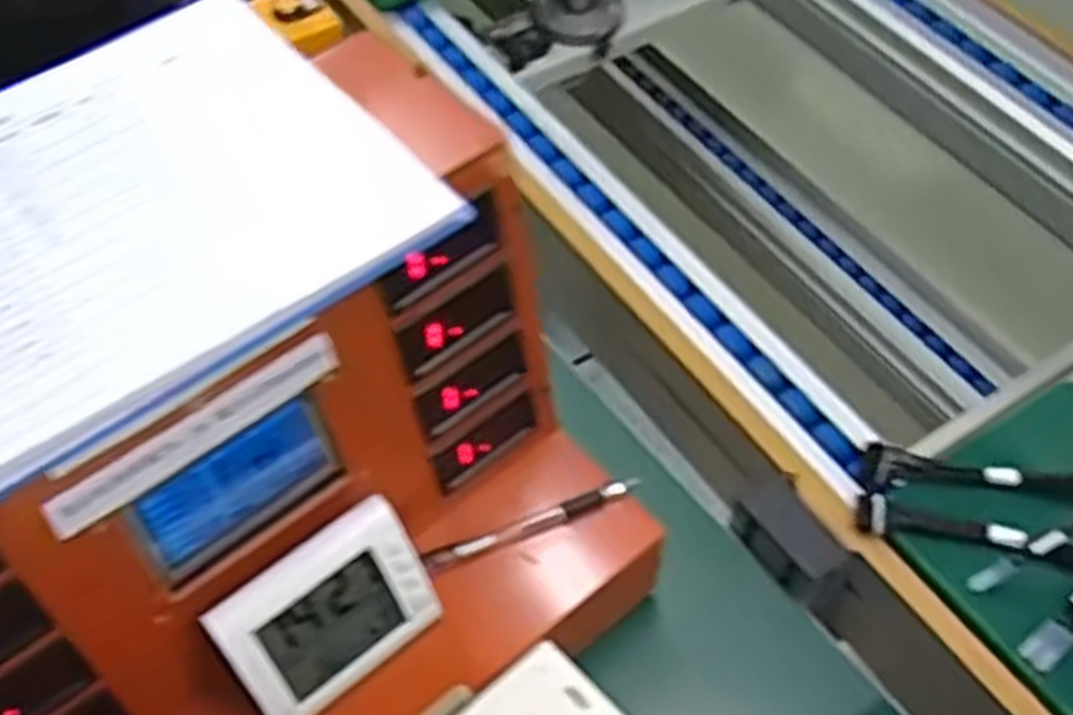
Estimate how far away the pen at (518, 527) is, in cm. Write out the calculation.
Edges: (426, 566), (639, 484)
Actual size across the line of sight ≈ 14.0 cm
Apparent size = √((639 - 426)² + (566 - 484)²) = 228 px
Focal length ≈ 1140 px
Depth = focal length · actual size / apparent size = 1140 · 14.0 / 228 = 70.0 cm
